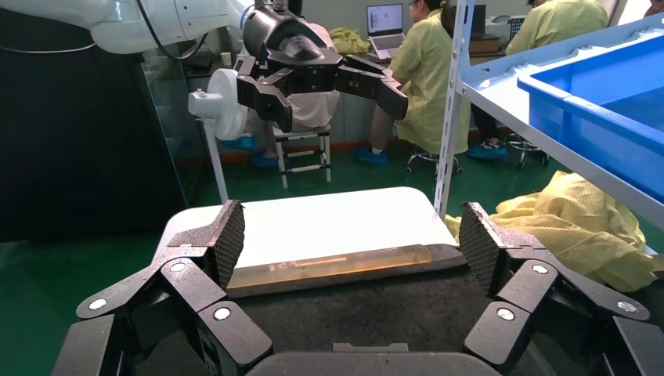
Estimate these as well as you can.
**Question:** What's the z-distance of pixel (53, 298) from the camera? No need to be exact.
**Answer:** 163cm

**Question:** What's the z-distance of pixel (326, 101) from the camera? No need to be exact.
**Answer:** 204cm

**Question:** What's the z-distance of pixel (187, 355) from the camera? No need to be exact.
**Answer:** 45cm

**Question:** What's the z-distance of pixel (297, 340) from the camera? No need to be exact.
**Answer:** 47cm

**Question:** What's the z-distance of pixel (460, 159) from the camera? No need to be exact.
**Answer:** 264cm

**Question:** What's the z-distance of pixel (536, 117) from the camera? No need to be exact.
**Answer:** 42cm

